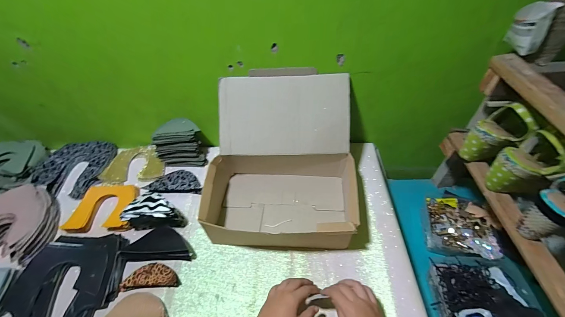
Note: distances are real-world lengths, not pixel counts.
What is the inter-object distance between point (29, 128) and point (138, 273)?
1.973ft

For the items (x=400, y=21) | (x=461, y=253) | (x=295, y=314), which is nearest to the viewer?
(x=295, y=314)

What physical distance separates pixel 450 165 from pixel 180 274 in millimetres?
774

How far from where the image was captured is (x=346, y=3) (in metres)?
0.49

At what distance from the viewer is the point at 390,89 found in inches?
25.01

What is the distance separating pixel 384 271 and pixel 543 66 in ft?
1.70

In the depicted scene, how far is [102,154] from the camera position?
723 mm

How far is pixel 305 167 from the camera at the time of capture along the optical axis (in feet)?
2.16

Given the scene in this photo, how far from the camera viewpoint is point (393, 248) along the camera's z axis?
53.6 centimetres

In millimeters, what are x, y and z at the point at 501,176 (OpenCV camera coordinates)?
(409, 34, 461)

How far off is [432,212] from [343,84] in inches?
16.89

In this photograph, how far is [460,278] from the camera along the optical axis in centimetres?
56.3

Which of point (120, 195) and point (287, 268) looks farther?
point (120, 195)

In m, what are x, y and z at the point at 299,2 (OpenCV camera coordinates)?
(0.036, -0.320, 0.506)

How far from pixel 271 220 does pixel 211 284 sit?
18.9cm

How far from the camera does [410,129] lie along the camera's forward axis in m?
0.72

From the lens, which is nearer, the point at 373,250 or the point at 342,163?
the point at 373,250

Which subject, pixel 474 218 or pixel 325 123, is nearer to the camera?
pixel 325 123

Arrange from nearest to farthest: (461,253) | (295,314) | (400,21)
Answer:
(295,314) < (400,21) < (461,253)

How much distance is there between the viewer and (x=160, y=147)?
2.276 ft

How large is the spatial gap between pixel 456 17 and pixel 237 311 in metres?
0.75

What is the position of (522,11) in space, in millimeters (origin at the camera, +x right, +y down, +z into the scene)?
(443, -271, 456)

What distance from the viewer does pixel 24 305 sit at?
1.625 feet
